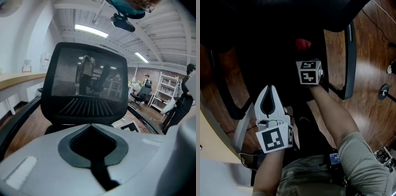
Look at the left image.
As seen in the photo, which lies farther from the camera: the point at column 67, row 70 or the point at column 117, row 114?
a) the point at column 117, row 114
b) the point at column 67, row 70
=> a
Is the point at column 62, row 79 at less than 340mm from the camera?
a) No
b) Yes
=> b
does the camera sit more than 2000mm from the point at column 133, row 56
a) No
b) Yes
=> b
Tell me how far into the scene the point at column 61, row 139 sits, measured from the camera.
a) 53mm
b) 29mm
=> a
